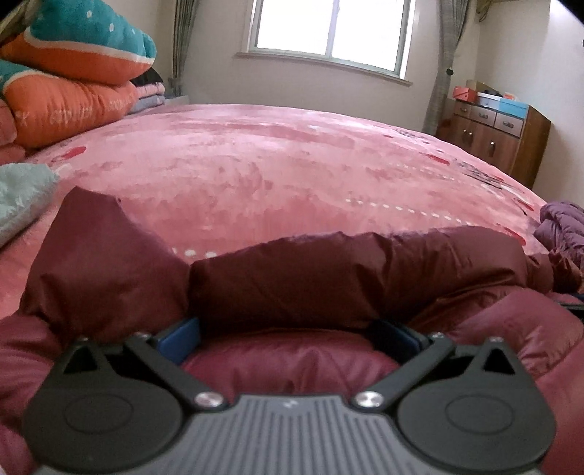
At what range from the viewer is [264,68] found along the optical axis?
1786 mm

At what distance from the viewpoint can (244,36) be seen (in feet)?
5.280

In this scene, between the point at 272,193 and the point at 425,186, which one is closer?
the point at 272,193

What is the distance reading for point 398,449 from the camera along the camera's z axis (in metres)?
0.048

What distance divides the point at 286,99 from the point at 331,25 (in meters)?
0.796

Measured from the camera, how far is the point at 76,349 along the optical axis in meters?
0.068

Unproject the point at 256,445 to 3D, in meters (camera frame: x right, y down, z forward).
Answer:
(-0.008, 0.042, 0.050)

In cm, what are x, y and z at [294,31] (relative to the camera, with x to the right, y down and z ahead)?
(3.9, -181.5, 165.2)

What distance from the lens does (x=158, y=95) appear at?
3.874 feet

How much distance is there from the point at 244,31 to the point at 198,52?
404 mm

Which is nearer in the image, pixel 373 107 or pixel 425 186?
pixel 425 186

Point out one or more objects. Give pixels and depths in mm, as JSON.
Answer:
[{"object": "pink plush bedspread", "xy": [277, 161], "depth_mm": 379}]

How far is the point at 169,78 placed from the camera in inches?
65.35

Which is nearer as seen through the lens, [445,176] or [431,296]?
[431,296]

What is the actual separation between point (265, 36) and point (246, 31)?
0.173 meters

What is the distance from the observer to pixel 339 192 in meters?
0.310

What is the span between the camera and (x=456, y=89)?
5.240 feet

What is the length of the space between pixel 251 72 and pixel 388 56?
1.179 metres
